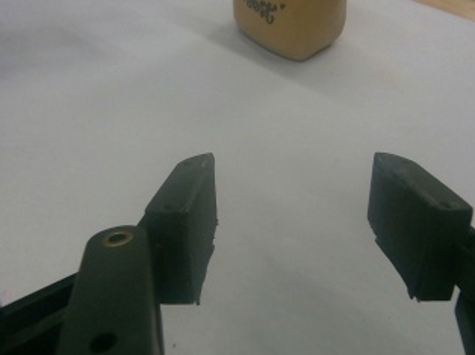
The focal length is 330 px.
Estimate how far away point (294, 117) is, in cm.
20.7
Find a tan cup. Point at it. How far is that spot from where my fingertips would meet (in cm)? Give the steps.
Where the fingertips would meet: pixel (296, 200), depth ≈ 11.2 cm
Tan cup: pixel (294, 26), depth ≈ 22.0 cm
Forward = object depth - fingertip depth = 22.0 - 11.2 = 10.8 cm
Right of the fingertips ≈ 0.7 cm
Down from the fingertips ≈ -11.0 cm
Total distance = sqrt(forward^2 + right^2 + down^2) = sqrt(10.8^2 + 0.7^2 + (-11.0)^2) = 15.4 cm
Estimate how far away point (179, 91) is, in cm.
21.4
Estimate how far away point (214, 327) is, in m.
0.13
